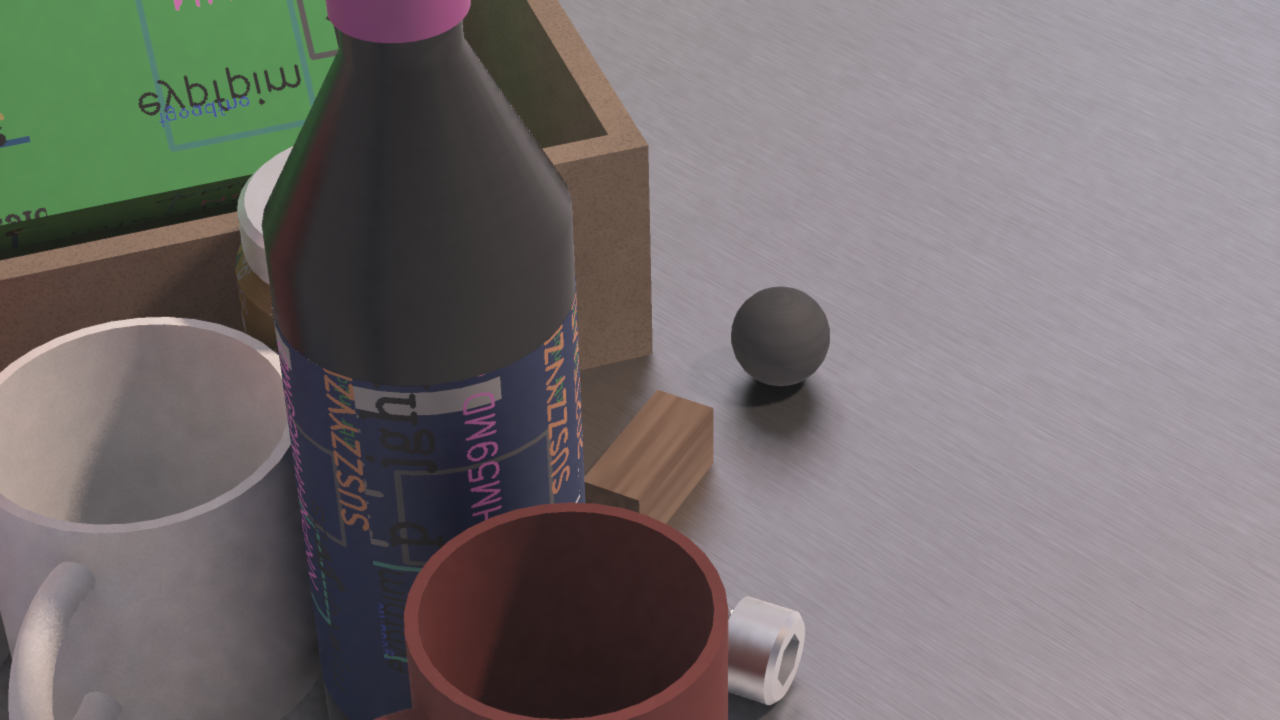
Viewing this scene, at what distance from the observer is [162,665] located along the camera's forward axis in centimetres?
63.0

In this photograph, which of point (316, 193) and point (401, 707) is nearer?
point (316, 193)

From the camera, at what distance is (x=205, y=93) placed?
29.97 inches

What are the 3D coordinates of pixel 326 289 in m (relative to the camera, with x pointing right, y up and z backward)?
(-0.067, 0.015, -0.550)

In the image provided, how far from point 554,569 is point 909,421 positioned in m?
0.186

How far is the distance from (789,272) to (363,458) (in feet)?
0.849

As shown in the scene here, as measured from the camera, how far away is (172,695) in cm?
63.7

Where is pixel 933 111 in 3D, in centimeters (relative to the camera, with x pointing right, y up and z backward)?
(9.9, 8.4, -87.5)

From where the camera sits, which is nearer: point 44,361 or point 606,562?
point 606,562

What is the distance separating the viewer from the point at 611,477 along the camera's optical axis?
0.701 m

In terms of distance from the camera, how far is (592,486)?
0.699 metres

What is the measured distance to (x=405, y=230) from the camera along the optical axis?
1.780 ft

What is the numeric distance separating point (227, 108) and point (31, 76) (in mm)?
57

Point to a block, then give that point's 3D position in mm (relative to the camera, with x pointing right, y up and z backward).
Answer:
(655,458), at (4, -27, -706)

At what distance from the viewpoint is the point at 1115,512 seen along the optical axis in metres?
0.716

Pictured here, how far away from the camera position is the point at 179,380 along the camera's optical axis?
2.214ft

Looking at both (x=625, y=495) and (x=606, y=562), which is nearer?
(x=606, y=562)

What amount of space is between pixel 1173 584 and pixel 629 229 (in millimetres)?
183
